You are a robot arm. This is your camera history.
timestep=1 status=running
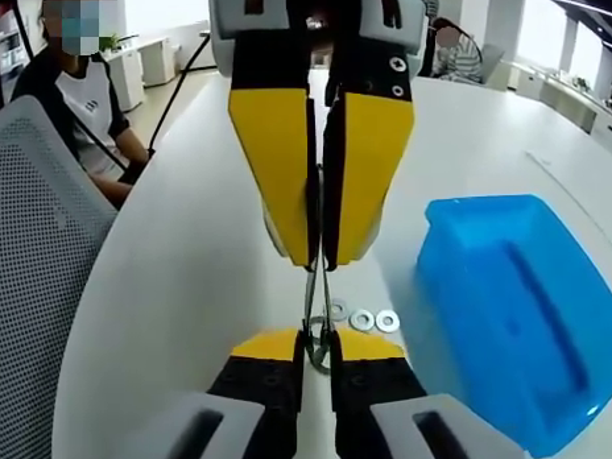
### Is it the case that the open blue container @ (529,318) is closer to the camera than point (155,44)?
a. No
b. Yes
b

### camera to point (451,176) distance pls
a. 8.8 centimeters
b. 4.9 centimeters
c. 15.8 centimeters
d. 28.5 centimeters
d

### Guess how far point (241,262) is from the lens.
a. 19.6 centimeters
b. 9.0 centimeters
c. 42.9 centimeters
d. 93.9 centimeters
a

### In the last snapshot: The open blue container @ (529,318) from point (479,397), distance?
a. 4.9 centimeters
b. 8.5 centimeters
b

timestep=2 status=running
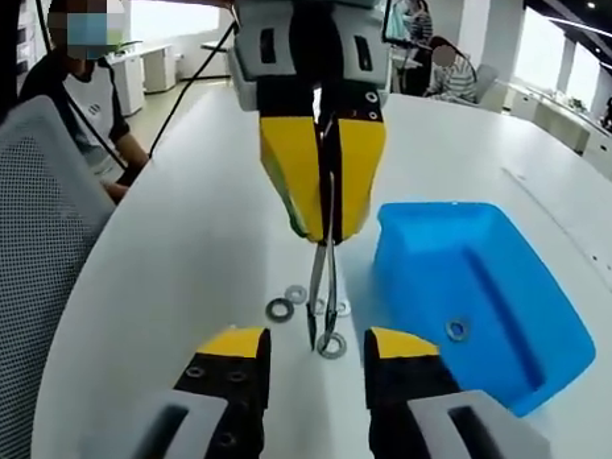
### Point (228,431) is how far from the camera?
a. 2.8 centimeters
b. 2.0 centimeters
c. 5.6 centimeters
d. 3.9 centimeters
c

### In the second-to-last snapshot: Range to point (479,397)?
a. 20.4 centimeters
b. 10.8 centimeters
b

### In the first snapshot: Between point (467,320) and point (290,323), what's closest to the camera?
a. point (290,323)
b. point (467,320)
b

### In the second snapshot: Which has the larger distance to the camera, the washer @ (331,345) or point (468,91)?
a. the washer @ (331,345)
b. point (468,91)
b

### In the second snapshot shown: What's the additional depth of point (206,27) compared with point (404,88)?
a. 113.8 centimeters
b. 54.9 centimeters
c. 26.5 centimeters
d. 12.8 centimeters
a

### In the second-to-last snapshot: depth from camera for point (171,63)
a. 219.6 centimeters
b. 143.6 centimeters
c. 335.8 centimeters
c

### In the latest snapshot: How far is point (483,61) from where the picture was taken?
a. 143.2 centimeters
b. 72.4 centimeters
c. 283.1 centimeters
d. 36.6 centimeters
c

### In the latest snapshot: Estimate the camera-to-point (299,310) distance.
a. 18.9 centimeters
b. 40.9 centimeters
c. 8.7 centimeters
a

